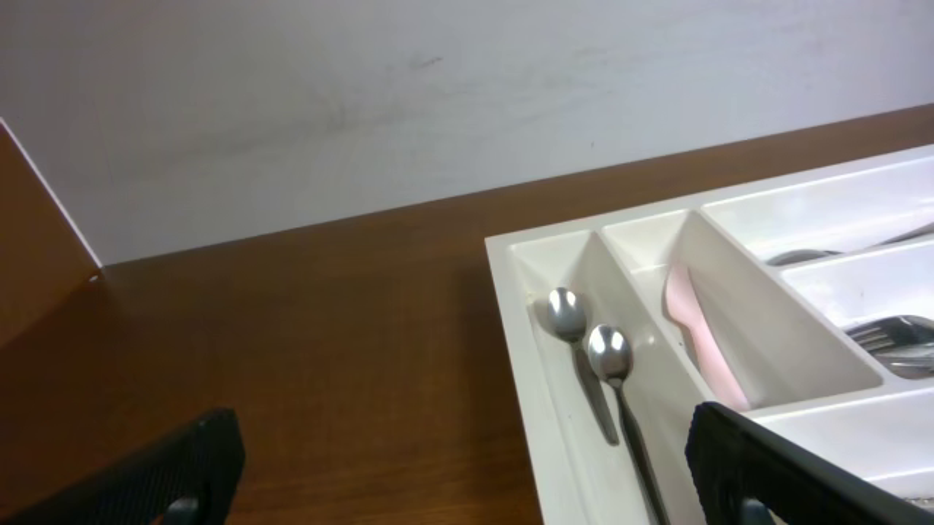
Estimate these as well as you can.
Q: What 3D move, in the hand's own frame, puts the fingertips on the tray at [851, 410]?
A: right: 17.9 cm, down: 8.5 cm, forward: 9.6 cm
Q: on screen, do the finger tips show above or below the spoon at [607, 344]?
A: below
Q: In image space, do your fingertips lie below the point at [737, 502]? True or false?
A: false
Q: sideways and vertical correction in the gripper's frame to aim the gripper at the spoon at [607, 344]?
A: right: 9.1 cm, down: 11.2 cm
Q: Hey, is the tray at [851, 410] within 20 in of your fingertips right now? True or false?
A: true
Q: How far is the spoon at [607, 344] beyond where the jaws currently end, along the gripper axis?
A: 18.5 cm
